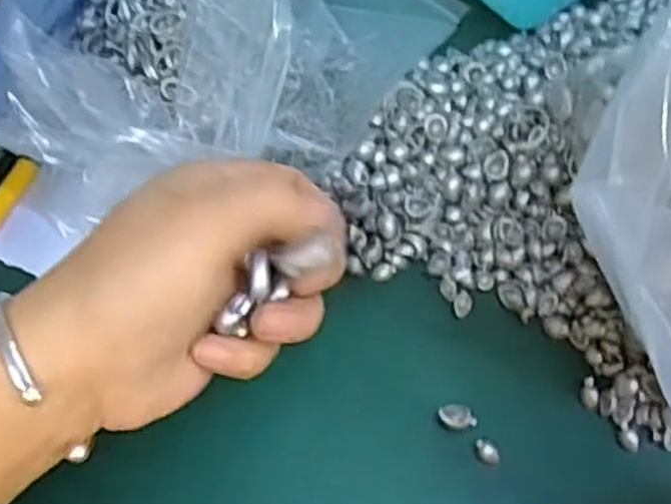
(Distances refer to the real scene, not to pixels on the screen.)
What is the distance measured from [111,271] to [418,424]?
5.46 inches

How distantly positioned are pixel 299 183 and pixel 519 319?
0.116 m

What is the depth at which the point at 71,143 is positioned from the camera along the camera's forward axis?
292 mm

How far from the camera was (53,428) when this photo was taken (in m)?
0.235

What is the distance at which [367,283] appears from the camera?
0.335 m

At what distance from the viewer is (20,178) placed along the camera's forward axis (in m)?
0.353

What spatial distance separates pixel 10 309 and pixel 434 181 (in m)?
0.186

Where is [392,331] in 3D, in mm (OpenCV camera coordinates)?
(23, 33, 323)

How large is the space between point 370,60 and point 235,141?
0.355 ft

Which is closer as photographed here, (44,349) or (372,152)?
(44,349)

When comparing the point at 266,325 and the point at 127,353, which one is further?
the point at 266,325

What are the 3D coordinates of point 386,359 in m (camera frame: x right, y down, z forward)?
(0.021, 0.043, 0.316)

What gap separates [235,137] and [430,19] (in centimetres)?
14.8

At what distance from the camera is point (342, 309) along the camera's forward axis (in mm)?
327

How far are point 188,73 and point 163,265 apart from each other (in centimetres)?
14.2

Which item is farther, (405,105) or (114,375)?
(405,105)

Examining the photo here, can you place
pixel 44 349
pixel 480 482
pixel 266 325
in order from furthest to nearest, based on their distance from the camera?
pixel 480 482 > pixel 266 325 > pixel 44 349

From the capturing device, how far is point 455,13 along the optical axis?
0.410 meters

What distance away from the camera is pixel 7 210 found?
1.141 ft

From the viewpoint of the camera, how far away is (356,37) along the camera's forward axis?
0.399m

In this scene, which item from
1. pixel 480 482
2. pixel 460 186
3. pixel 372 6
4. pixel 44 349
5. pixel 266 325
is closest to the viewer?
pixel 44 349

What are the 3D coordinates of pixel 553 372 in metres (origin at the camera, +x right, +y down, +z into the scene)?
(0.090, 0.049, 0.317)

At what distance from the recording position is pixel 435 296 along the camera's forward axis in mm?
334
